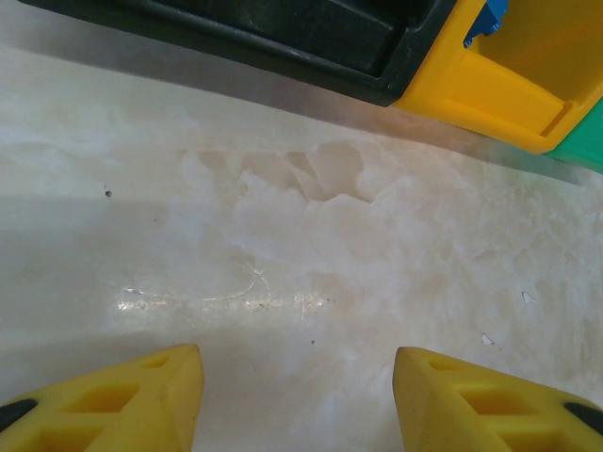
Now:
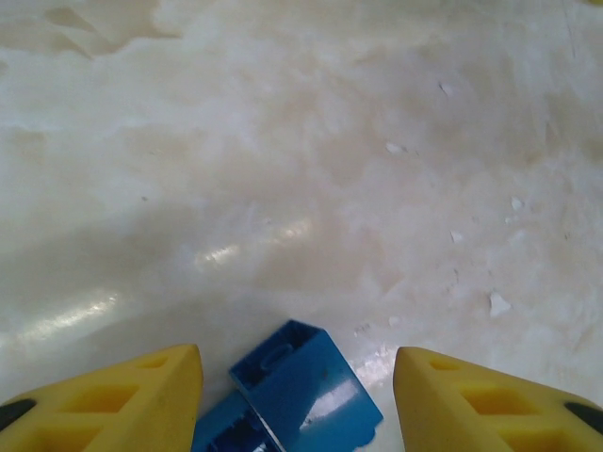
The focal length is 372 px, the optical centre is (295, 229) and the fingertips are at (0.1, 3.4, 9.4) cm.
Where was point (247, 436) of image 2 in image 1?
out of view
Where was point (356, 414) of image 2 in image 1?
out of view
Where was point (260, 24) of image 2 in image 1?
[422, 207]
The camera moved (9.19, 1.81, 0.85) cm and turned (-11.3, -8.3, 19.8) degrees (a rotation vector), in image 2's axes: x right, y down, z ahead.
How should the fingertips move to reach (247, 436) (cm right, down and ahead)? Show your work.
Match in image 1: out of view, so can't triangulate
Depth by eye: about 12.2 cm
Right of the camera = (x - centre x) * depth / focal length = (247 - 295) * 12.2 / 372 = -1.6 cm
Down from the camera = (y - centre y) * depth / focal length = (436 - 229) * 12.2 / 372 = 6.8 cm
Offset = (right, down, depth) - fingertips = (-1.6, 6.8, 12.2) - (0.1, 3.4, 9.4) = (-1.7, 3.4, 2.8) cm
Between the fingers? no
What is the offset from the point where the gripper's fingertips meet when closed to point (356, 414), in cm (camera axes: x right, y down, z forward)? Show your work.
Match in image 1: out of view, so can't triangulate
Depth by eye: about 12.2 cm
Right of the camera = (x - centre x) * depth / focal length = (356 - 295) * 12.2 / 372 = 2.0 cm
Down from the camera = (y - centre y) * depth / focal length = (414 - 229) * 12.2 / 372 = 6.1 cm
Offset = (right, down, depth) - fingertips = (2.0, 6.1, 12.2) - (0.1, 3.4, 9.4) = (1.9, 2.7, 2.8) cm
Between the fingers? no
